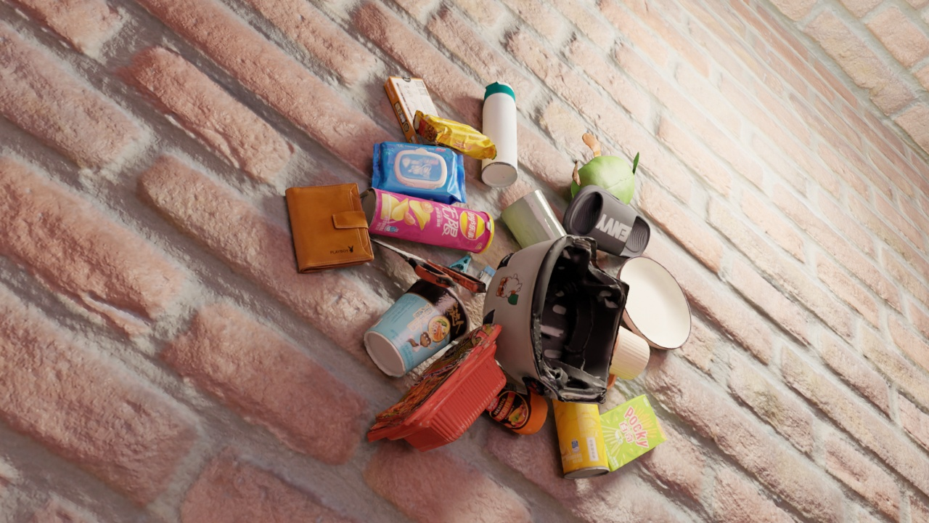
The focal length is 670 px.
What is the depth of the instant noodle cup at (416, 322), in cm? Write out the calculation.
Edge pixels: (368, 355), (456, 295)
Real span across the view ≈ 14.8 cm
Apparent span = √((456 - 368)² + (355 - 295)²) = 107 px
Distance = focal length × real span / apparent span = 670 × 14.8 / 107 = 92.7 cm
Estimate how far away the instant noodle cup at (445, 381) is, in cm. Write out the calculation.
Edge pixels: (373, 441), (496, 324)
Real span across the view ≈ 21.7 cm
Apparent span = √((496 - 373)² + (441 - 324)²) = 170 px
Distance = focal length × real span / apparent span = 670 × 21.7 / 170 = 85.5 cm
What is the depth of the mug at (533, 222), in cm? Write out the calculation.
Edge pixels: (528, 193), (555, 239)
Real span across the view ≈ 9.6 cm
Apparent span = √((555 - 528)² + (239 - 193)²) = 53 px
Distance = focal length × real span / apparent span = 670 × 9.6 / 53 = 121.4 cm
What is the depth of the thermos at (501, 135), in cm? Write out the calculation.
Edge pixels: (499, 82), (499, 188)
Real span across the view ≈ 20.1 cm
Apparent span = 188 - 82 = 106 px
Distance = focal length × real span / apparent span = 670 × 20.1 / 106 = 127.0 cm
